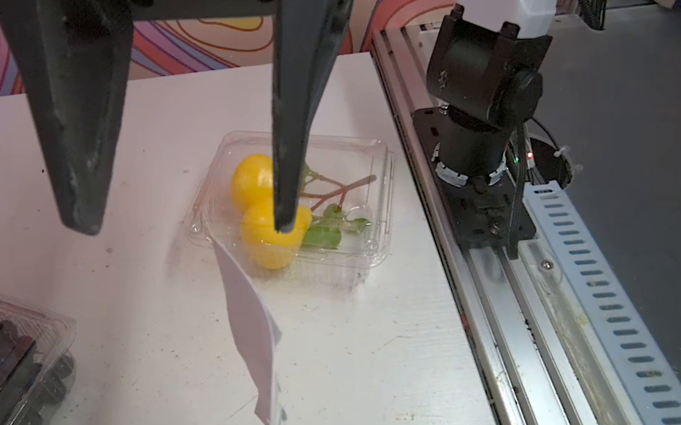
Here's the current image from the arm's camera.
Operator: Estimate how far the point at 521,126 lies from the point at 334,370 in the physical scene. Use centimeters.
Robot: 25.2 centimeters
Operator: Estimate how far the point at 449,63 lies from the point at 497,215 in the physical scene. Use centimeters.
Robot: 13.6 centimeters
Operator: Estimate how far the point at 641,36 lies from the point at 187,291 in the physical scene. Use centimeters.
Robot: 66.6 centimeters
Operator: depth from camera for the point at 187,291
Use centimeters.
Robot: 39.8 centimeters
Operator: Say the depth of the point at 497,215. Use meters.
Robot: 0.447 meters
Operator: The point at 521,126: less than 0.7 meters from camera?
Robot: yes
